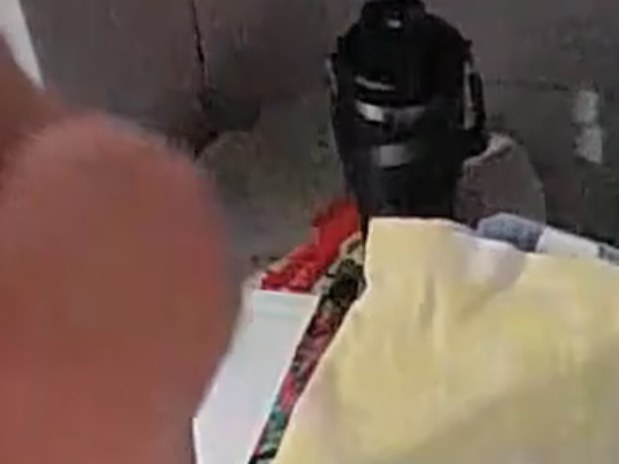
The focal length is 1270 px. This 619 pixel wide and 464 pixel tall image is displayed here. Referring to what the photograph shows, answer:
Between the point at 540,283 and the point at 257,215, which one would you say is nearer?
the point at 540,283

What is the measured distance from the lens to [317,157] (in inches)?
35.41

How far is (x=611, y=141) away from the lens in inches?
46.00

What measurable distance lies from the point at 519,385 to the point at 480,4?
524mm

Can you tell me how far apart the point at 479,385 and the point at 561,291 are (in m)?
0.07

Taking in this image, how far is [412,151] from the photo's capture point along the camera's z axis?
2.808 feet

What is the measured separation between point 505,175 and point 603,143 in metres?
0.18

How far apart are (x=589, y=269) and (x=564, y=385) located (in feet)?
0.24

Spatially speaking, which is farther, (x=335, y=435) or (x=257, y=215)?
(x=257, y=215)

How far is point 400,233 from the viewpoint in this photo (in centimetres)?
62.6

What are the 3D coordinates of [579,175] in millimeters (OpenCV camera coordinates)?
(263, -55, 1224)

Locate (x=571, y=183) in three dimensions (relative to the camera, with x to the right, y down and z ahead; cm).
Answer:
(25.8, -4.8, 123.8)

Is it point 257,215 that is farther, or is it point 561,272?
point 257,215

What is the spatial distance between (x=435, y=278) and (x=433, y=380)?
5.5cm

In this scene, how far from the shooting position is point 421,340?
606 mm

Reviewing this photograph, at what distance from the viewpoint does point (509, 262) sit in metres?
0.62

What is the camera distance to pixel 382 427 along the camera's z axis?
1.876 ft

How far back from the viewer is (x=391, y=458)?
22.05 inches

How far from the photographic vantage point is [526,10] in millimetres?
1022

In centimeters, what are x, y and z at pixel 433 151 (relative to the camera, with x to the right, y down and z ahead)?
(8.3, -5.4, 84.2)

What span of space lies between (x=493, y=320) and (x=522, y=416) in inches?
2.19
